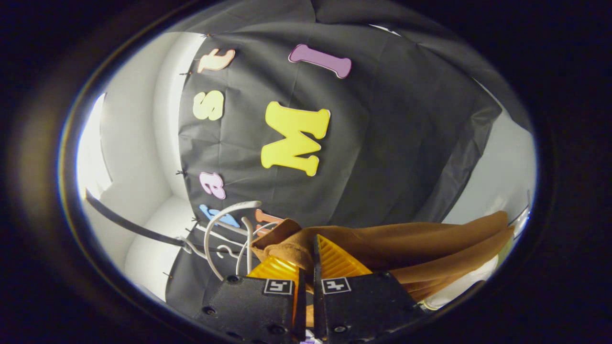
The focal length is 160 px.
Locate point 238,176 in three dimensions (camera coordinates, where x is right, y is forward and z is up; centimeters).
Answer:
(-37.4, 76.6, -0.4)

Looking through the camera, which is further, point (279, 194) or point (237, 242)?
point (237, 242)

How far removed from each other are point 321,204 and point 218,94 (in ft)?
2.89

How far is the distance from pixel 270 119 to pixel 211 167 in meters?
0.50

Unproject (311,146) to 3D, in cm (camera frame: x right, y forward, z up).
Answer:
(1.9, 65.2, 14.2)

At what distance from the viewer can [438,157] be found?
654 mm

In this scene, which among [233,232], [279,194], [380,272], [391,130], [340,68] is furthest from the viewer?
[233,232]

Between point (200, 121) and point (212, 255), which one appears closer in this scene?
point (200, 121)

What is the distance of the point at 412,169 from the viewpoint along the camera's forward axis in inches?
27.50

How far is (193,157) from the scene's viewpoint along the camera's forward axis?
78.3 cm

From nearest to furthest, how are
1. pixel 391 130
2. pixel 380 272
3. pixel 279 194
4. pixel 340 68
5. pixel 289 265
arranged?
pixel 380 272, pixel 289 265, pixel 340 68, pixel 391 130, pixel 279 194

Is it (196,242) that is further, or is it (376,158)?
(196,242)

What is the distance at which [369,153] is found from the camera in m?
0.67

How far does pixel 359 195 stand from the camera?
2.470ft

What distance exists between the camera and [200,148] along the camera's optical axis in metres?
0.75

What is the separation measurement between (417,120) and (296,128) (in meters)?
0.60

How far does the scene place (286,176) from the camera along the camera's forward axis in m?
0.73

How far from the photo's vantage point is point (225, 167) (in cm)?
76.0

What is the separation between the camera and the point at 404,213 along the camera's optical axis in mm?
814

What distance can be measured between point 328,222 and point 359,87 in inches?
31.16

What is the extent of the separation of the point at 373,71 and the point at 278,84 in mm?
446

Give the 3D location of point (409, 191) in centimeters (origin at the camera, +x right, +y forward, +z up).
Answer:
(59.5, 75.4, -11.0)

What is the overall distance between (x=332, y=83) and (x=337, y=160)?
0.39 metres
